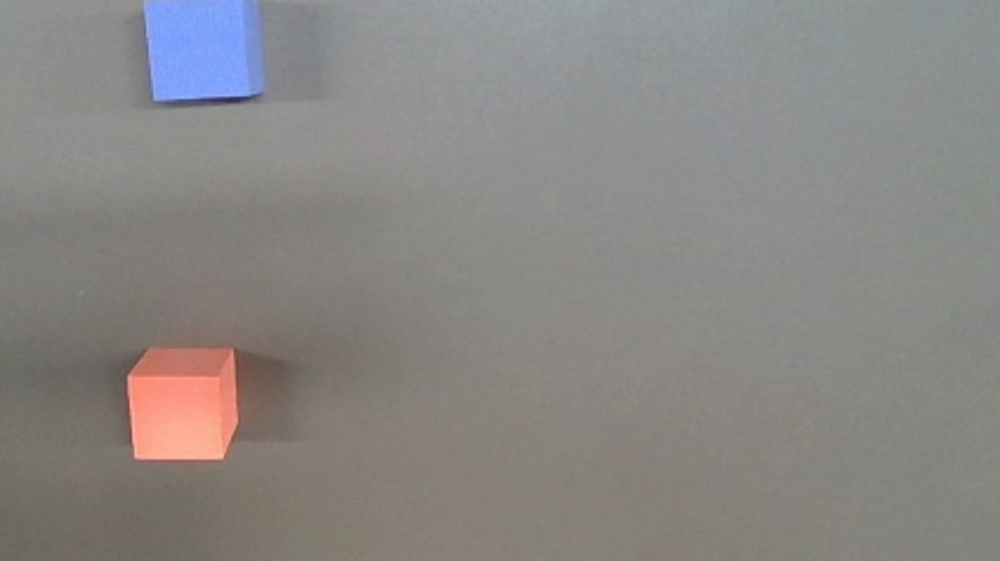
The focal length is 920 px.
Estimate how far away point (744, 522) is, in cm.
68.3
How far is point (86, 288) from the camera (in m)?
0.65
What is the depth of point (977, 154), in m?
0.61
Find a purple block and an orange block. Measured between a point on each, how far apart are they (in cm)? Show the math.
Purple block: pixel (201, 50), depth: about 54.8 cm
Orange block: pixel (182, 406), depth: about 60.9 cm
Offset in the image plane: about 22.4 cm
Depth offset = 60.9 - 54.8 = 6.1 cm
Straight-line distance = sqrt(offset in the image plane^2 + depth offset^2) = sqrt(22.4^2 + 6.1^2) = 23.2 cm
